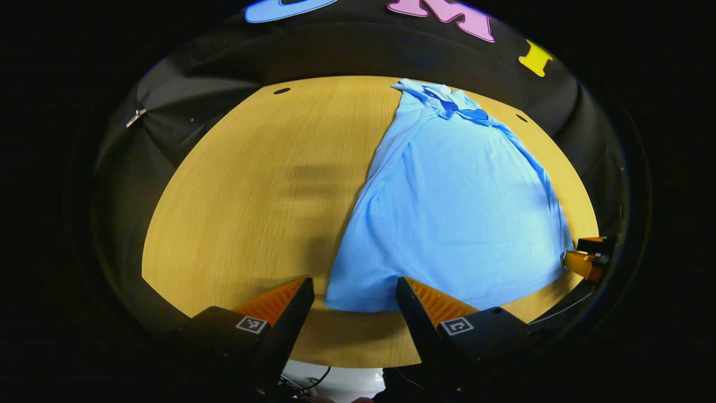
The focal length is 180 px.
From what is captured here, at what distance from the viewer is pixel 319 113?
30.2cm

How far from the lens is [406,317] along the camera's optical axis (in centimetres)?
10.4

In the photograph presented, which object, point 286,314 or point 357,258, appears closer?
point 286,314

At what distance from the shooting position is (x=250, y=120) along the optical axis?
315 mm

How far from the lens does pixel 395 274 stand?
0.14 m

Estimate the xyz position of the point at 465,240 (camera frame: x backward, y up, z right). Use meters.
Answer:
(-0.154, -0.041, 0.109)

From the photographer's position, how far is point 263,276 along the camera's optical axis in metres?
0.14

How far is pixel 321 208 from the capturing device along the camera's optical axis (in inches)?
7.18

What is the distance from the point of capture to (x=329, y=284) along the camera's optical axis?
5.46 inches

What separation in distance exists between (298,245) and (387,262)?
0.09 m

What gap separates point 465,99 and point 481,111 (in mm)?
178

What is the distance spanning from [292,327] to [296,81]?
0.72 m

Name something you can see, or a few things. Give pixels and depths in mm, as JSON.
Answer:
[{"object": "light blue shirt", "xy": [452, 207], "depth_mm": 173}, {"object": "wooden table", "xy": [241, 190], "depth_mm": 202}]

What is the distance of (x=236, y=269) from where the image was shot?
145 mm

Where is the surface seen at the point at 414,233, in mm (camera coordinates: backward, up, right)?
(-161, -30, 54)

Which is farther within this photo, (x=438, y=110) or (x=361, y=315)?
(x=438, y=110)

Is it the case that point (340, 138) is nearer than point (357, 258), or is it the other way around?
point (357, 258)

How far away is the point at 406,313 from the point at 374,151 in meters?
0.21
